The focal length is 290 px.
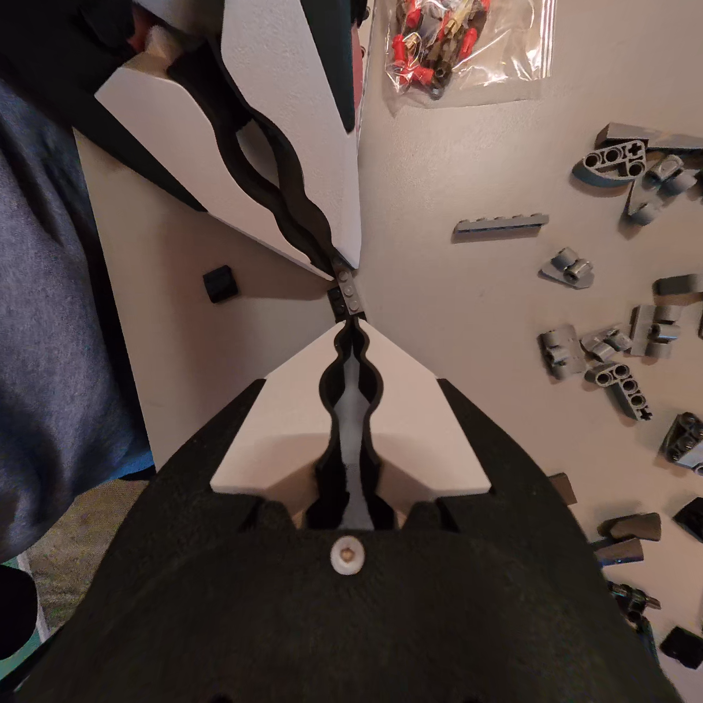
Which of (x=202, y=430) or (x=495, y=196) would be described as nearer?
(x=202, y=430)

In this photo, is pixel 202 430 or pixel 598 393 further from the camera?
pixel 598 393

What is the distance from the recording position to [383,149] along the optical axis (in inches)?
5.85

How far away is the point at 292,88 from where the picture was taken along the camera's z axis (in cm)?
8.4

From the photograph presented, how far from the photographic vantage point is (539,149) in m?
0.14

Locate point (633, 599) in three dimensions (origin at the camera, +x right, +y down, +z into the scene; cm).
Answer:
(14.2, 12.5, 14.9)

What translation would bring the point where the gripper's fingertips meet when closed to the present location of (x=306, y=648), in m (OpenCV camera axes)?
(-0.007, 0.055, -0.112)

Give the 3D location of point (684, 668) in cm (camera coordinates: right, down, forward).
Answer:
(17.6, 16.7, 15.6)

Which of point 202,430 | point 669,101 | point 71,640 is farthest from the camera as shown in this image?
point 669,101

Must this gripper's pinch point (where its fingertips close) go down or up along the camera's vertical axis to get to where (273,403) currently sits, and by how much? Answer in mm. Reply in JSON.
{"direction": "down", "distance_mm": 30}

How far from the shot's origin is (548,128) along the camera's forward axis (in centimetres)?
13.6

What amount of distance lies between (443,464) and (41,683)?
72mm

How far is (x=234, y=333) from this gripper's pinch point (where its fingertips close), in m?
0.07

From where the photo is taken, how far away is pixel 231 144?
0.10m

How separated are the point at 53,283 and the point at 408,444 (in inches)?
7.70

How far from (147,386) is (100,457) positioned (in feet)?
0.23

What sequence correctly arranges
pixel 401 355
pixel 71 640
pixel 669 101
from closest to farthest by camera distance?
1. pixel 71 640
2. pixel 401 355
3. pixel 669 101

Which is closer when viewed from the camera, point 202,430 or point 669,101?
point 202,430

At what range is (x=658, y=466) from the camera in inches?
5.76

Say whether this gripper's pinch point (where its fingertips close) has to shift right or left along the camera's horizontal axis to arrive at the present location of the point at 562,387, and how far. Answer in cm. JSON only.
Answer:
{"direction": "right", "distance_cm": 10.6}

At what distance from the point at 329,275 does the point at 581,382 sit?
0.14m

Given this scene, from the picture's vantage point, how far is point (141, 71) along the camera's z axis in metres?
0.08

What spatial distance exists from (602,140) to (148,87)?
0.573 ft

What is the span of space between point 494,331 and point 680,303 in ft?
0.27

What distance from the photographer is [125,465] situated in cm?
24.5

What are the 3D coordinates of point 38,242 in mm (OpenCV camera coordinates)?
(-154, -54, 146)

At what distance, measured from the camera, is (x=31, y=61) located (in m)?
0.08
